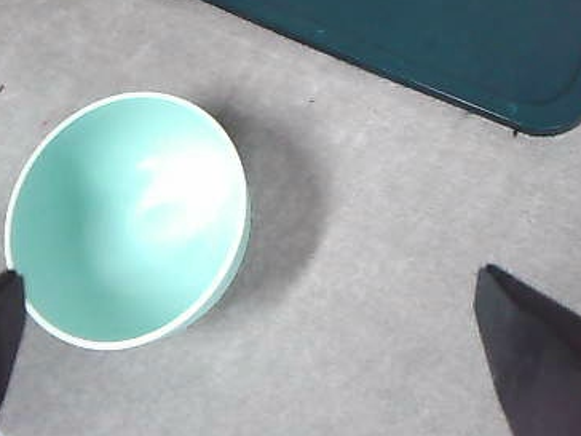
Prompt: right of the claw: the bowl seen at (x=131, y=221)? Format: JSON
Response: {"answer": false}

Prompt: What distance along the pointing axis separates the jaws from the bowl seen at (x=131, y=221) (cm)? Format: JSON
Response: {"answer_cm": 24}

